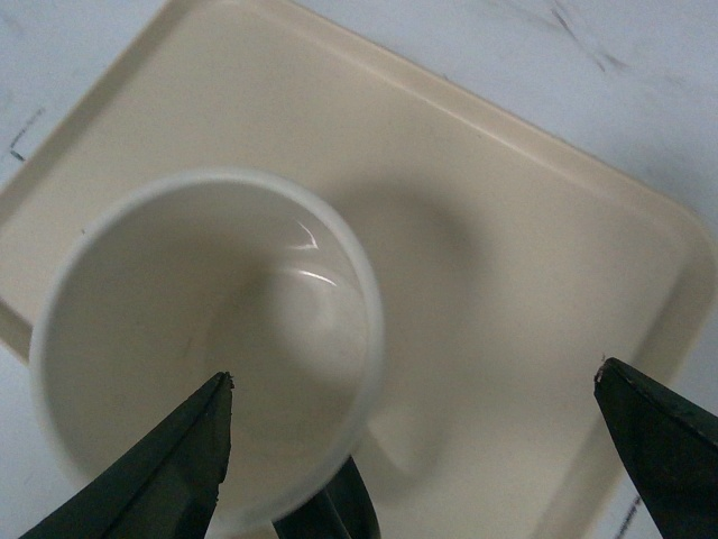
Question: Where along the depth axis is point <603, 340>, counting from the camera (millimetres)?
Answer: ~191 mm.

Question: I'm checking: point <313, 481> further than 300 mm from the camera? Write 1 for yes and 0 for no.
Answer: 0

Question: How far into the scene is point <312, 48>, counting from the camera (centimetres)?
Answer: ~24.5 cm.

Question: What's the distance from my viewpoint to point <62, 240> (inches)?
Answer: ~8.8 in.

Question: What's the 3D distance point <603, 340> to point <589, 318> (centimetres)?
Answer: ~1.1 cm.

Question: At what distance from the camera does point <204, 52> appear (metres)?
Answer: ~0.251 m.

